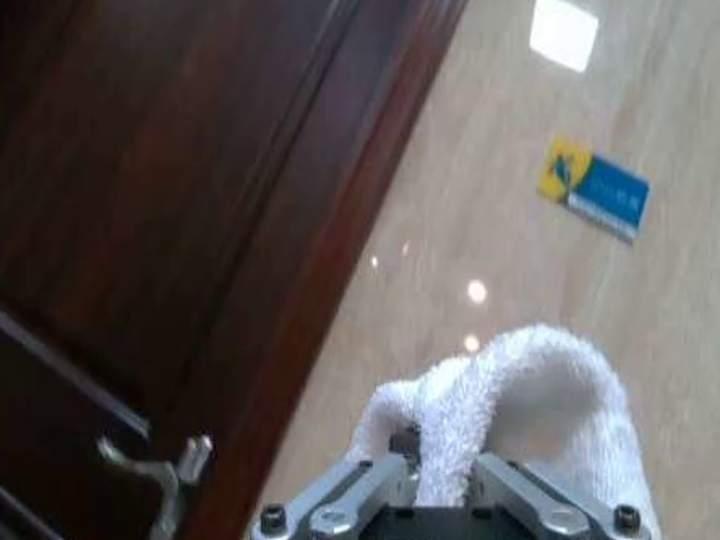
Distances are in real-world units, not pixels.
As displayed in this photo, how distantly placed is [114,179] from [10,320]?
0.671 ft

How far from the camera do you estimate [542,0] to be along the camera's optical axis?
26.29 inches

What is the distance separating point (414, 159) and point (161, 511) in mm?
462

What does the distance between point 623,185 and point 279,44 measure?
522 mm

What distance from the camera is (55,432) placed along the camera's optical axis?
0.74 metres

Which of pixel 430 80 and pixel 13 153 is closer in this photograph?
pixel 430 80

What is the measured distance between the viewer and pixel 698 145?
1.949 feet

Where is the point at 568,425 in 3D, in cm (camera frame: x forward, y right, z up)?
(18.5, 7.6, -4.3)

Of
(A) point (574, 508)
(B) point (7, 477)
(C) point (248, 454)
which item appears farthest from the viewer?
(B) point (7, 477)

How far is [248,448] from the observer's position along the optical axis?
577 mm

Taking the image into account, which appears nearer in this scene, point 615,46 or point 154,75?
point 615,46

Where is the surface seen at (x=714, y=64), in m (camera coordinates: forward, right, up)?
(0.613, 0.438, 0.191)

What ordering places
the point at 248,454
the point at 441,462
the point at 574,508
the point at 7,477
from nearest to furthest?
the point at 574,508
the point at 441,462
the point at 248,454
the point at 7,477

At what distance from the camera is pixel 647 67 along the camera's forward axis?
2.049ft

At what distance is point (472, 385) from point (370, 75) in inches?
25.49

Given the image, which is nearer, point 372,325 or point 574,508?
point 574,508

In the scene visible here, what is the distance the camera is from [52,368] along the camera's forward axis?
76.0 centimetres

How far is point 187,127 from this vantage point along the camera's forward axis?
81.6cm

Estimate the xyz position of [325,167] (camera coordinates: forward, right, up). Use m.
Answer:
(0.759, -0.047, 0.109)

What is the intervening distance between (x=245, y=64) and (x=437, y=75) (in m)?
0.32

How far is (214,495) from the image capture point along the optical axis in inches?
22.46

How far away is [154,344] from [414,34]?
18.37 inches

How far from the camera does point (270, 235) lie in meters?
0.75
